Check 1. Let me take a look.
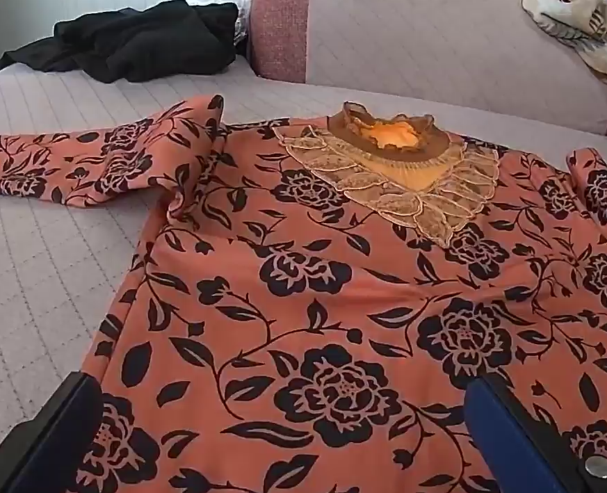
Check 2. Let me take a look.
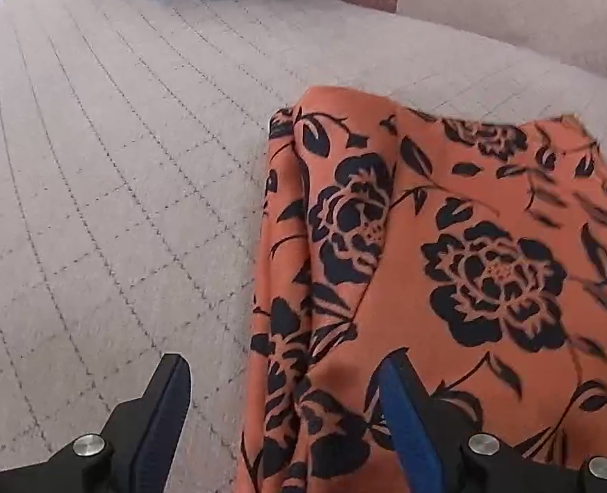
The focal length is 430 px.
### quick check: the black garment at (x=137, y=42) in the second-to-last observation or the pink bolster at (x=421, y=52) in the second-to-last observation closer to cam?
For the black garment at (x=137, y=42) in the second-to-last observation versus the pink bolster at (x=421, y=52) in the second-to-last observation, closer to the camera is the black garment.

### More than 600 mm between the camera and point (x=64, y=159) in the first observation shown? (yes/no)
No

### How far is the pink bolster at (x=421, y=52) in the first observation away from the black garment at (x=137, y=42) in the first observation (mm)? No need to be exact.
The distance of the pink bolster at (x=421, y=52) in the first observation from the black garment at (x=137, y=42) in the first observation is about 464 mm.

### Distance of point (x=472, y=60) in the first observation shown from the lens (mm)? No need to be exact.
Looking through the camera, point (x=472, y=60) in the first observation shown is about 657 mm away.

